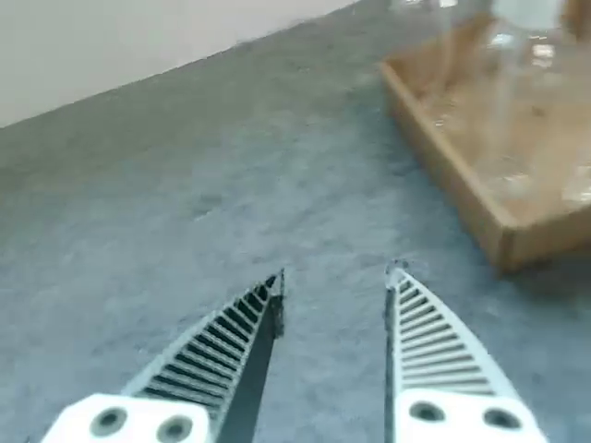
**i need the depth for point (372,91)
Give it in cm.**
About 33.0 cm

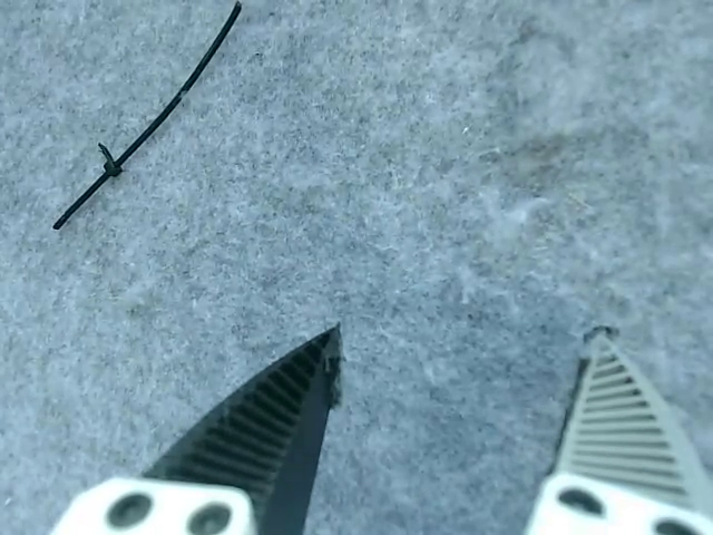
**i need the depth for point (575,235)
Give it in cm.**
About 12.8 cm

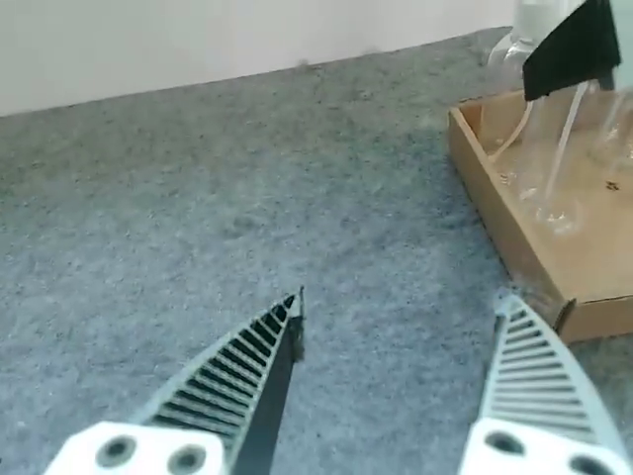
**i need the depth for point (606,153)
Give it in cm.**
About 28.9 cm

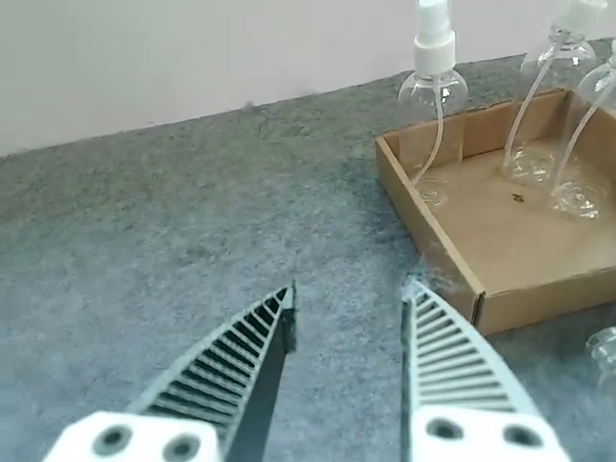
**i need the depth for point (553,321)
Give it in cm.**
About 23.7 cm

